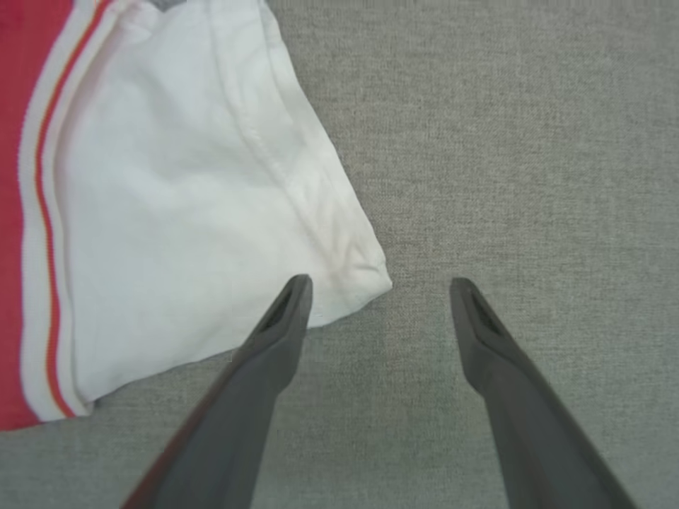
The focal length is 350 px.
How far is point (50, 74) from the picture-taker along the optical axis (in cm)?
11.8

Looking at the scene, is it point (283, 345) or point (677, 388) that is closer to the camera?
point (283, 345)

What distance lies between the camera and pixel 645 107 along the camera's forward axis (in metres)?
0.134

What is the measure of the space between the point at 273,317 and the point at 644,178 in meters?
0.158

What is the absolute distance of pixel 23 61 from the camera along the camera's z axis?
0.393 feet

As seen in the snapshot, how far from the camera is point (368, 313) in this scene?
12.9 cm

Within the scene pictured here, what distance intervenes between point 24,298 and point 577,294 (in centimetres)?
20.1

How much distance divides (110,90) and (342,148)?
0.080 metres

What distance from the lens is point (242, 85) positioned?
4.34 inches

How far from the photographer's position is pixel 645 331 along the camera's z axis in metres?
0.129

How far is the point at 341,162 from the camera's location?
5.08 inches

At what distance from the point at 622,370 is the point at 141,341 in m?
0.183

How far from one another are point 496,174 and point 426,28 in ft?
0.209

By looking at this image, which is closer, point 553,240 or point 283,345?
point 283,345

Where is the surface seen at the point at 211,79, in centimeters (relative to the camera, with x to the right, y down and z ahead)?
(-4.0, -5.5, 11.1)

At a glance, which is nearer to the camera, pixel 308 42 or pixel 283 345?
pixel 283 345

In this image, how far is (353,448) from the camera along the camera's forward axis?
0.129m

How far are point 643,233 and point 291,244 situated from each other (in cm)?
14.2

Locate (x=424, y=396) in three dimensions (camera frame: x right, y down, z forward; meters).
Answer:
(0.032, 0.054, 0.129)

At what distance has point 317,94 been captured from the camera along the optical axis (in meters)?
0.130

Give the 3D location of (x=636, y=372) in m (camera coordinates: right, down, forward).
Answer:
(0.121, 0.048, 0.129)
